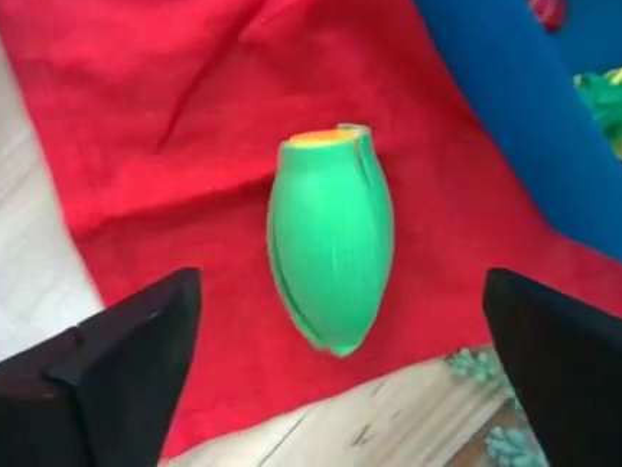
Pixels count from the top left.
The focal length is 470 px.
Is the gripper pointing at the red cloth near <196, 52> tightly enough, meaning within 2 in?
Answer: No
Along the gripper's pointing direction, how far is the fingertip plane from the red cloth near <196, 52>, in inches? A rough figure will do.
Answer: 4 in
How far is the green ribbed corn near <331, 214> beyond where the jaws currently end, along the gripper axis, in inches? A rough figure will do.
Answer: 2 in
